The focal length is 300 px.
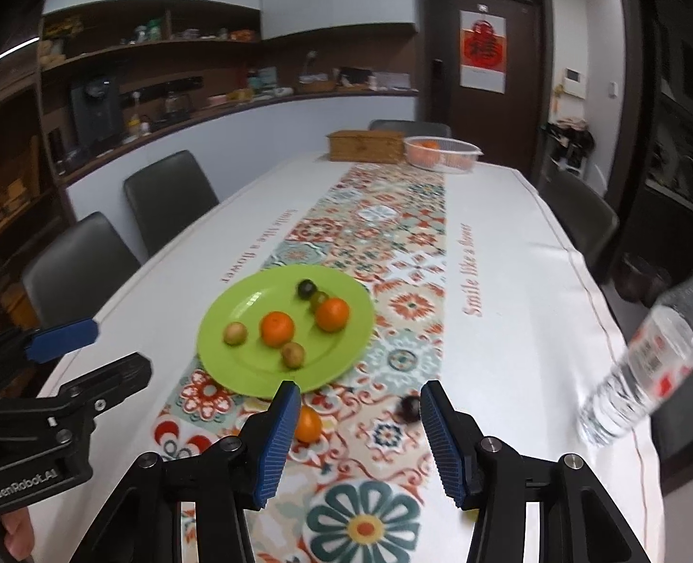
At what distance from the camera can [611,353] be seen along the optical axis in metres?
0.278

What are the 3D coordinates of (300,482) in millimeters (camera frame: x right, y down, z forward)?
(-43, 172, 211)

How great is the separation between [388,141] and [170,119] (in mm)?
1258

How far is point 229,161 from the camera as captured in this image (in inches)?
55.45

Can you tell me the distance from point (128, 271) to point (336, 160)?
79.8 centimetres

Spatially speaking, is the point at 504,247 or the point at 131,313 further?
the point at 504,247

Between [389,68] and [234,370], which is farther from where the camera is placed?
[389,68]

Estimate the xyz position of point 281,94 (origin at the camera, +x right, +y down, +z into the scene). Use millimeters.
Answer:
(-481, -1376, 1819)

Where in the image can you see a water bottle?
(654,361)

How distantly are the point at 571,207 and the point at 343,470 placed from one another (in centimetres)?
74.4

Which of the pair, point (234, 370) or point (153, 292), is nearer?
point (234, 370)

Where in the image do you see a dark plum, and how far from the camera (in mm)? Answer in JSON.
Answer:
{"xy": [410, 408], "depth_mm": 246}

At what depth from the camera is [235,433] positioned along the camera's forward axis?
251mm

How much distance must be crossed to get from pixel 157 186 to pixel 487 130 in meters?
2.204

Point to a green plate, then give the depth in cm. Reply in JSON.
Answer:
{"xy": [241, 361], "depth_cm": 31.6}

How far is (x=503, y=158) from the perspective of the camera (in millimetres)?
1990

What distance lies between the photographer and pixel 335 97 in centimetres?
169.2

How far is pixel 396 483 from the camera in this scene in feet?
0.674

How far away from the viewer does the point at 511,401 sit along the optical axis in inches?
10.04

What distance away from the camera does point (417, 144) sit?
965 millimetres
